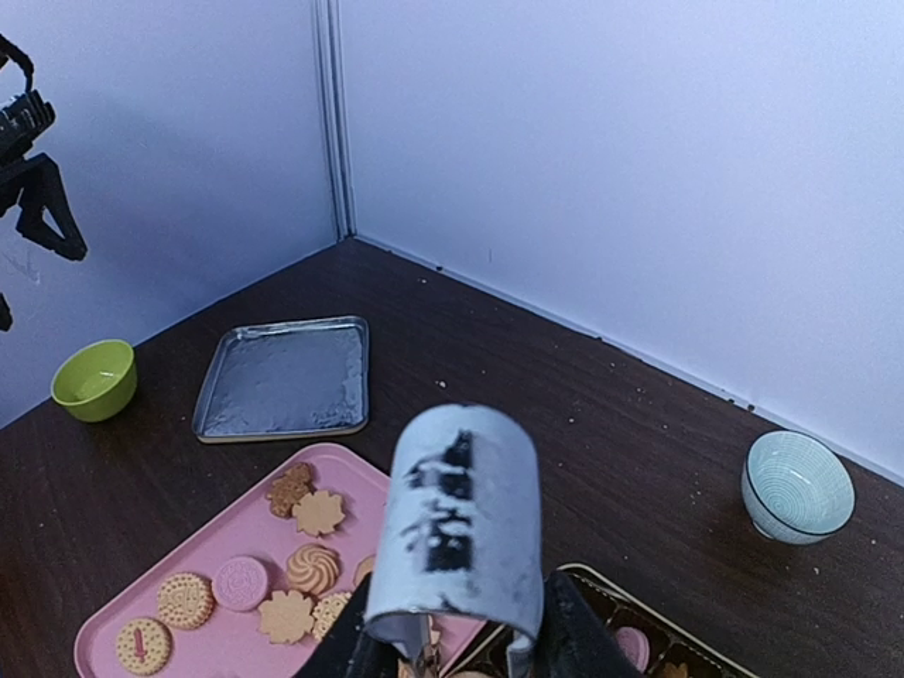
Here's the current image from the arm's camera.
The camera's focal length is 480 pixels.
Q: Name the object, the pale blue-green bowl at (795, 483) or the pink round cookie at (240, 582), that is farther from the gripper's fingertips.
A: pale blue-green bowl
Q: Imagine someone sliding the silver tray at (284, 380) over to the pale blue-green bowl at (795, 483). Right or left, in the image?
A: right
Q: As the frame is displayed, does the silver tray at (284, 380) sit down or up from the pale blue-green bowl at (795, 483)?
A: up
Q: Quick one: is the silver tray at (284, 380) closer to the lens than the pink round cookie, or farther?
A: farther
